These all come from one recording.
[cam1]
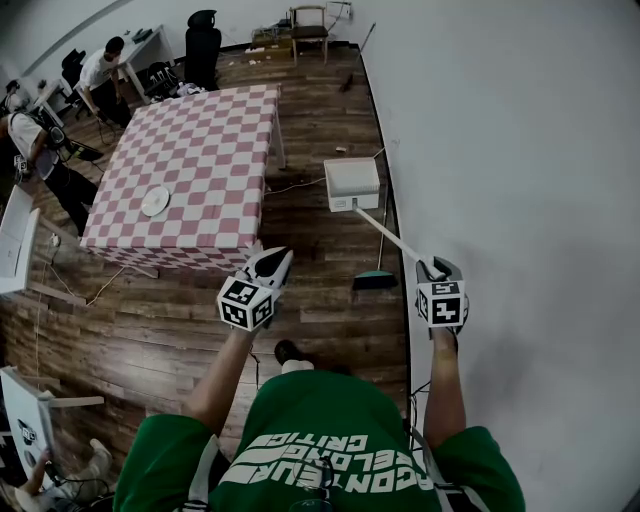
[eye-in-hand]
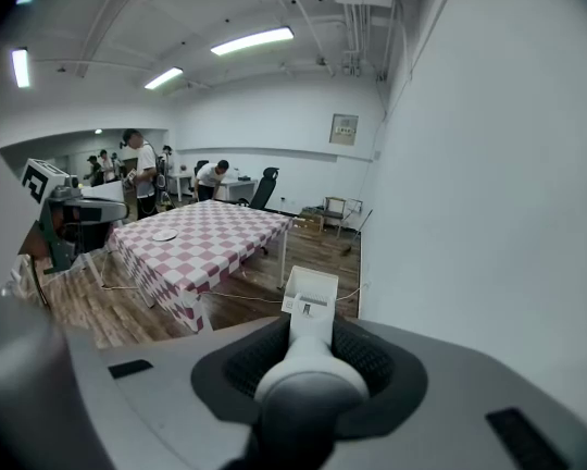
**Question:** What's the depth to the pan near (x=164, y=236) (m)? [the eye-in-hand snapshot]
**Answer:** 0.87 m

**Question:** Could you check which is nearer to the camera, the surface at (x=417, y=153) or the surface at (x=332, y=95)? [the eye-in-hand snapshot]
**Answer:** the surface at (x=417, y=153)

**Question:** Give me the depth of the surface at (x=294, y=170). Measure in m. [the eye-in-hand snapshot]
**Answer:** 3.21 m

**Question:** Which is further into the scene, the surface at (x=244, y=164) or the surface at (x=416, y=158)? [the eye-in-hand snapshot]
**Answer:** the surface at (x=244, y=164)

